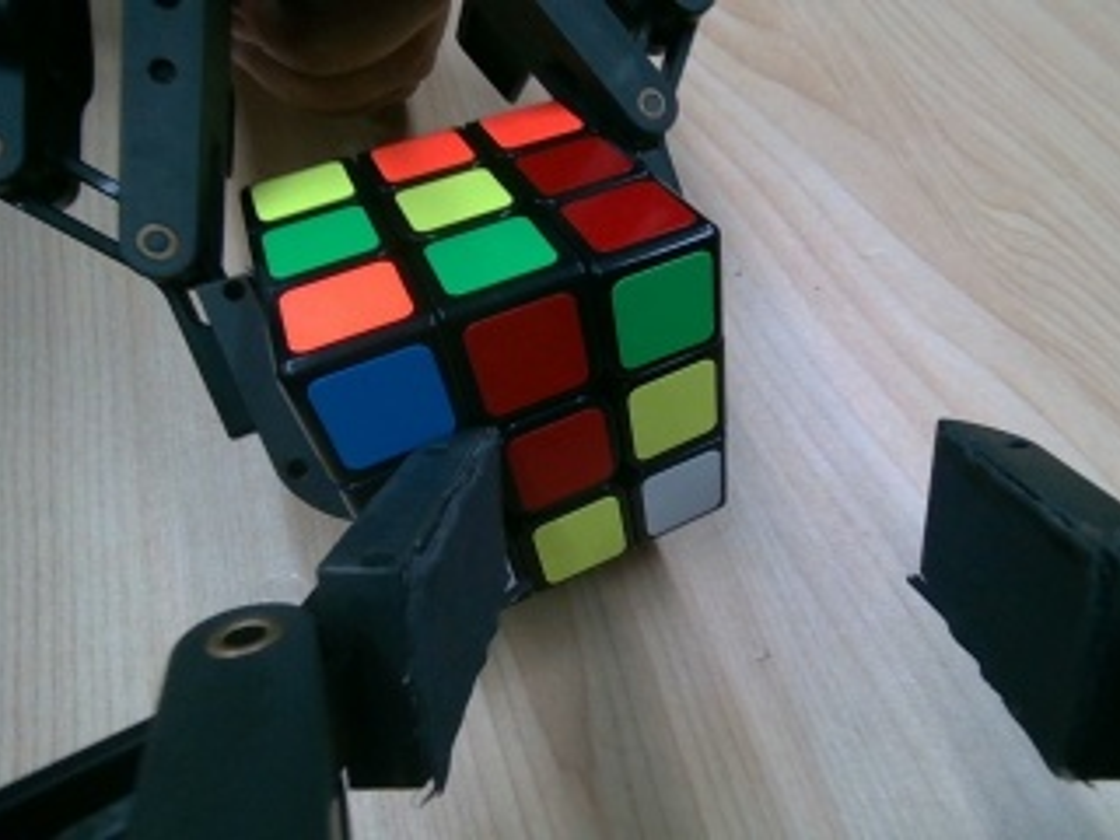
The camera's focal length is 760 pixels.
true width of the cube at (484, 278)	4.9 centimeters
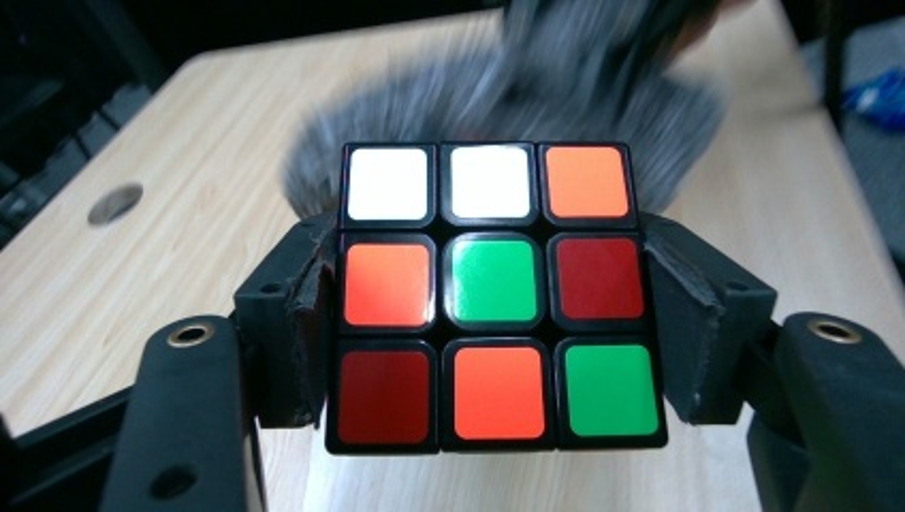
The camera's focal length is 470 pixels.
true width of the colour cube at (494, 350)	6.0 centimeters
